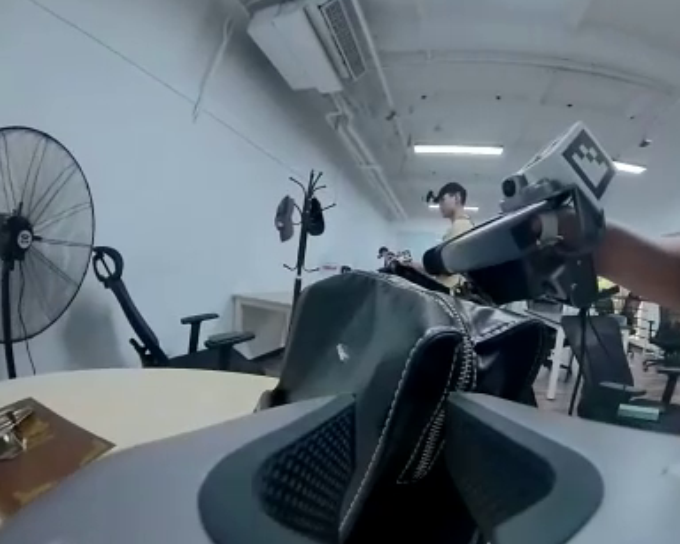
Q: Which of the spot at pixel [601, 89] and the spot at pixel [532, 245] is at the greater distance from the camera?
A: the spot at pixel [601, 89]
Q: Distance of the spot at pixel [601, 89] relative to the spot at pixel [310, 73]?
A: about 3.27 m
Q: Check the photo: how much farther is the spot at pixel [432, 167] than the spot at pixel [285, 319]?
A: about 1.99 m
Q: Who is nearer to the camera, the spot at pixel [310, 73] or the spot at pixel [234, 335]?
A: the spot at pixel [234, 335]
Q: From this vantage point, how far off is the spot at pixel [624, 408]?
A: about 0.75 m
Q: Between the spot at pixel [285, 319] and the spot at pixel [532, 245], what's the distance?
A: about 3.05 m
Q: What is the direct line distance between the spot at pixel [432, 167] and the spot at pixel [624, 408]?
A: about 5.21 m
